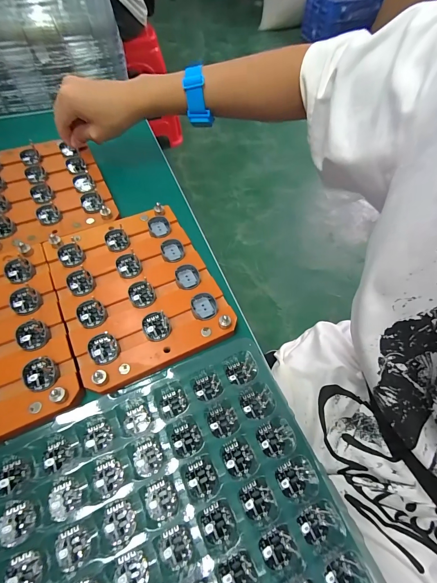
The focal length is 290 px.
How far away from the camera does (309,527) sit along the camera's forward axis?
19.7 cm

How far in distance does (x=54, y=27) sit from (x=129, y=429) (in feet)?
1.80

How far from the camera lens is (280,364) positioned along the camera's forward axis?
370mm

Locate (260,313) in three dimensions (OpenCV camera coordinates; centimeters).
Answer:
(16.3, 9.2, 111.1)

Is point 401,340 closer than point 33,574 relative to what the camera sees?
No

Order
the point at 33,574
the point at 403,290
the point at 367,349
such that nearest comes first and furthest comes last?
the point at 33,574 < the point at 403,290 < the point at 367,349

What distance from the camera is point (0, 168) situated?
1.277 ft

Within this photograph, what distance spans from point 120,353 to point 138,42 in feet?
5.06

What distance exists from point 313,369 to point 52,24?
59.6 centimetres

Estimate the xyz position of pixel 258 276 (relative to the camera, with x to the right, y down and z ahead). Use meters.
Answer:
(0.169, -0.055, 1.199)

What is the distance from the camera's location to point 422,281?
0.24 meters

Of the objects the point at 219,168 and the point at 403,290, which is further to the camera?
the point at 219,168

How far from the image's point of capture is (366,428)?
1.064 ft

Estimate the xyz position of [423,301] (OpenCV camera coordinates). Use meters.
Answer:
(0.180, 0.009, 0.246)

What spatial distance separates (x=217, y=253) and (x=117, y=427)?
3.518 feet

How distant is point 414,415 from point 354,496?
117 mm

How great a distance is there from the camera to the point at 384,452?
0.31 m

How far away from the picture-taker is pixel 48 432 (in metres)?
0.23

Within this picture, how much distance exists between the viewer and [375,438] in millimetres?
317

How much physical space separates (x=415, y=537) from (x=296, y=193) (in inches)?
58.42

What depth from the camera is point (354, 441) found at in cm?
32.1

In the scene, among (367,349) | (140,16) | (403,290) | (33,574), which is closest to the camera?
(33,574)
